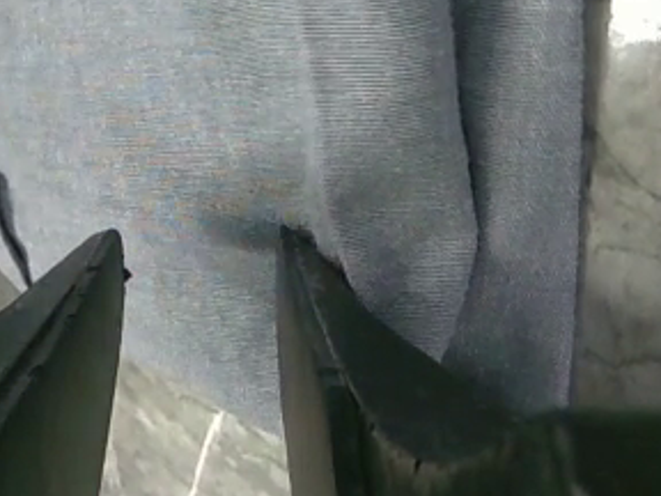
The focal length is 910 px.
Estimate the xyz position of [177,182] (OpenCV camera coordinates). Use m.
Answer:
(-0.027, -0.011, 0.154)

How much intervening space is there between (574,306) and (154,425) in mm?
154

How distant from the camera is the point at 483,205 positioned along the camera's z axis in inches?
4.68

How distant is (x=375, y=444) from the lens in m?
0.07

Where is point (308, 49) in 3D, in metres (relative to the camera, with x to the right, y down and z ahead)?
(-0.003, -0.026, 0.116)

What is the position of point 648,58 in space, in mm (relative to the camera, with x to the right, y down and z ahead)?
(34, -21, 100)

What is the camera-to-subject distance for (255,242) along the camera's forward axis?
14.9cm

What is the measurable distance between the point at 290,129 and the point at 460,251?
0.03 metres

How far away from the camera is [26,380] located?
3.44 inches

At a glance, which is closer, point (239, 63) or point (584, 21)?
point (584, 21)

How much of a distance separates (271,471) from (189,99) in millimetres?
96

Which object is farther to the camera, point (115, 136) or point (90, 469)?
point (115, 136)

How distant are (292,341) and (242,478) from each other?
101mm

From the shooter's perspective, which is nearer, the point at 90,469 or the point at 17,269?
the point at 90,469

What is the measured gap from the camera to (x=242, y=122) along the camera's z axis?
0.14m

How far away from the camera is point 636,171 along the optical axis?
0.350 feet

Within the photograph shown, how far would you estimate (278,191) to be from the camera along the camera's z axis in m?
0.14

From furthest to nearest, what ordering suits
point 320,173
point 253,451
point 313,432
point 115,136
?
point 253,451, point 115,136, point 320,173, point 313,432

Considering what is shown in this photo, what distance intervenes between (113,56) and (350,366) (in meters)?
0.09

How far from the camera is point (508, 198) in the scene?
4.55 inches

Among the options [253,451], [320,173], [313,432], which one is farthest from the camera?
[253,451]

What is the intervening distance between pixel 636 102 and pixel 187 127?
0.07 metres

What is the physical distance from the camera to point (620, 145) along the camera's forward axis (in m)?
0.11
